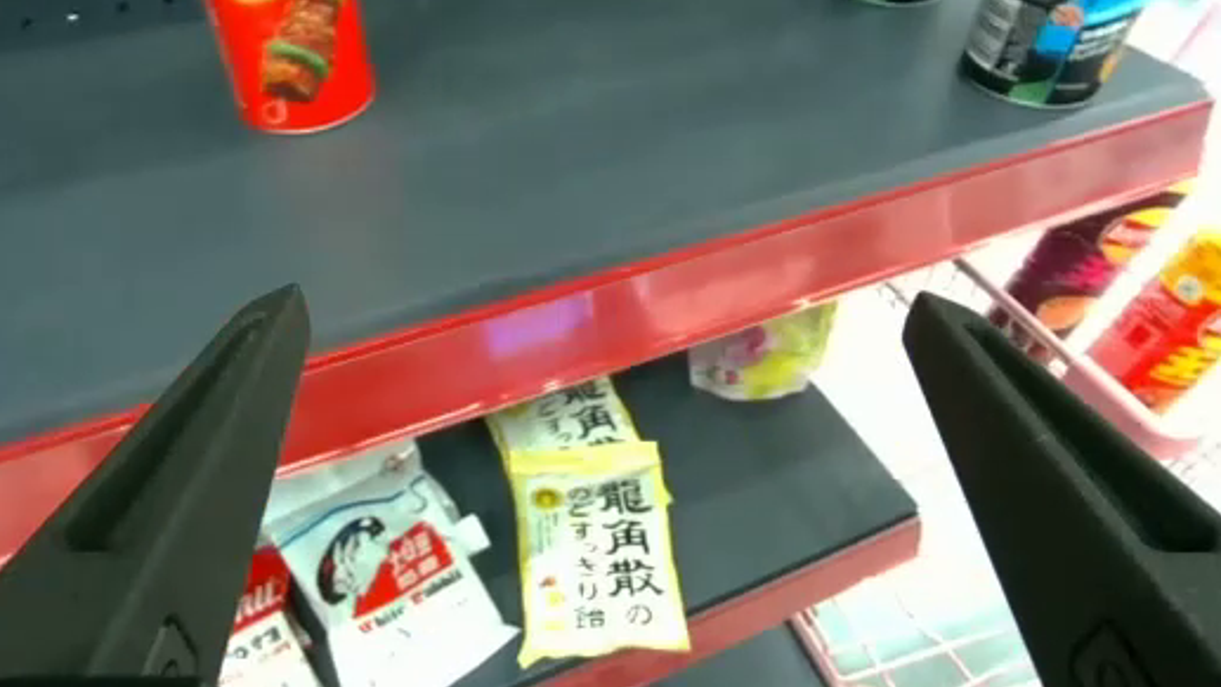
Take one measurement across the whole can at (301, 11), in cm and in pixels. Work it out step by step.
Actual span ≈ 6.1 cm
Edges: (216, 28), (358, 1)
Apparent span = √((358 - 216)² + (28 - 1)²) = 145 px
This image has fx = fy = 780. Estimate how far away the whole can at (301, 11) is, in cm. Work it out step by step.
Distance from the camera = focal length · actual span / apparent span = 780 · 6.1 / 145 = 32.8 cm
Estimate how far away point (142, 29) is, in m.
0.439
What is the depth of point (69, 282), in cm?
29.0
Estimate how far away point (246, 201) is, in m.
0.324
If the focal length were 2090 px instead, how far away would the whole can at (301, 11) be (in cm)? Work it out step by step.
Distance from the camera = focal length · actual span / apparent span = 2090 · 6.1 / 145 = 87.9 cm
